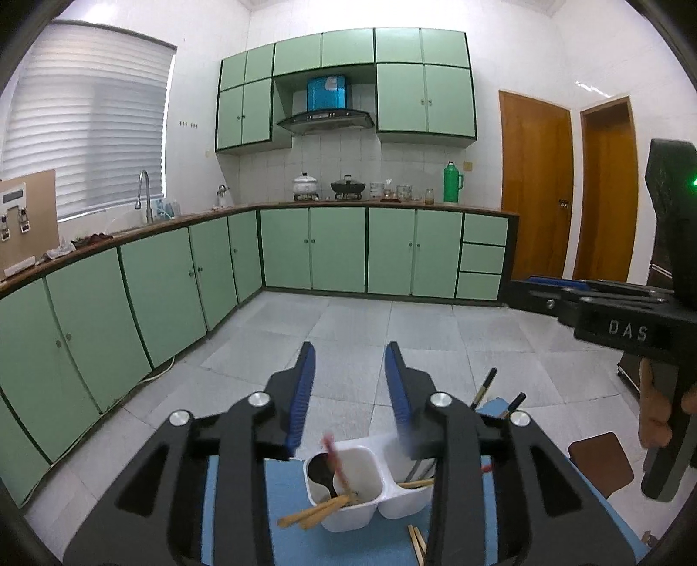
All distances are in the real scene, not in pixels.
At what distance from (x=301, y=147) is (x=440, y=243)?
5.451 ft

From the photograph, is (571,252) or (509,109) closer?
(509,109)

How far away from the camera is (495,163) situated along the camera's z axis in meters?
2.09

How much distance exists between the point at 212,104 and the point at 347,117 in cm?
138.8

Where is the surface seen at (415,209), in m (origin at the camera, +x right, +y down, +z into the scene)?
(0.485, -0.561, 1.888)

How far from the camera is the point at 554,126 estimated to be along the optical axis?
5.780ft

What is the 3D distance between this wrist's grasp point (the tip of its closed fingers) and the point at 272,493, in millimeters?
315

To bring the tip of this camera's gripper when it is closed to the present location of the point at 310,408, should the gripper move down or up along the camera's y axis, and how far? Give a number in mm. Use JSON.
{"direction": "down", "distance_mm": 505}

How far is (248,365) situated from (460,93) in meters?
2.42

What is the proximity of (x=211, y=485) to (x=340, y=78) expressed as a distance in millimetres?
2623

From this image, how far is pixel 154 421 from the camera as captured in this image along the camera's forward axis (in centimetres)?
85.3

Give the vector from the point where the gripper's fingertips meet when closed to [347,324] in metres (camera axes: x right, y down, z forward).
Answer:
(-0.019, 0.233, 1.691)

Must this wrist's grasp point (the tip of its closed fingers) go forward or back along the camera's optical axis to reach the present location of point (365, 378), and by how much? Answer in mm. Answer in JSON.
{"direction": "forward", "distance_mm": 1148}

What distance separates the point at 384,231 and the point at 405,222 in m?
0.18

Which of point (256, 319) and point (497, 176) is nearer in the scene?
point (256, 319)

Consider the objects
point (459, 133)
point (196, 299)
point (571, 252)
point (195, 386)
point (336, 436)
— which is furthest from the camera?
point (571, 252)

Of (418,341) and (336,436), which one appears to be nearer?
(336,436)

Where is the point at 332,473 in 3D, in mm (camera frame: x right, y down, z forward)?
(-19, 196, 226)

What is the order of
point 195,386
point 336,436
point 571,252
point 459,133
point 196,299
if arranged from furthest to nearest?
1. point 571,252
2. point 459,133
3. point 196,299
4. point 195,386
5. point 336,436

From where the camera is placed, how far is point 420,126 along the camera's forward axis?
174.4 centimetres

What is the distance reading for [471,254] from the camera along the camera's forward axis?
1906mm

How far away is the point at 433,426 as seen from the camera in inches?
2.69

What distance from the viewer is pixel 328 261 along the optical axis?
2188mm

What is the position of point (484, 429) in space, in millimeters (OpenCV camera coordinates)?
(40, 43, 64)

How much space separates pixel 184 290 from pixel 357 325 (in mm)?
1134

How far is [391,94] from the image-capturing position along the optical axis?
168.8 centimetres

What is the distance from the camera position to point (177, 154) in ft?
5.51
